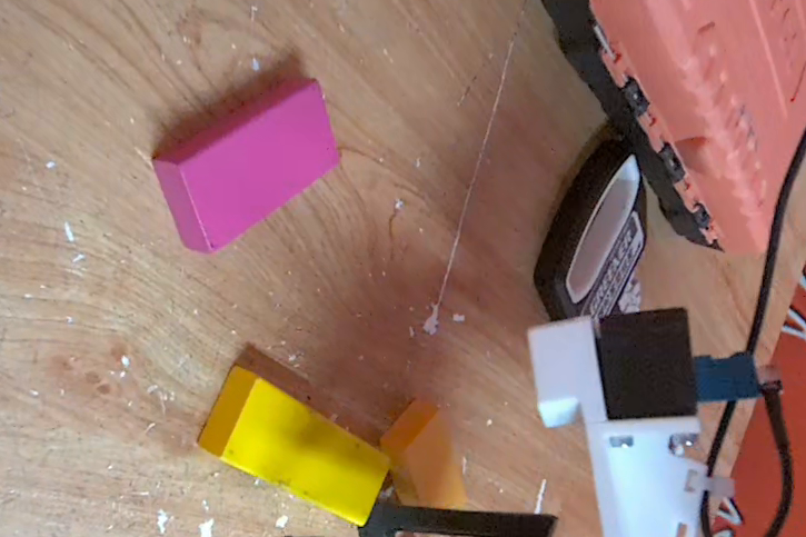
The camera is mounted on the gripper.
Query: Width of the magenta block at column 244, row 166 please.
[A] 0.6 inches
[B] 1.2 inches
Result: [B] 1.2 inches
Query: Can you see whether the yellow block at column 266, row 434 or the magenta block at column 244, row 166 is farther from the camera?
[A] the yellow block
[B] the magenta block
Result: [A] the yellow block
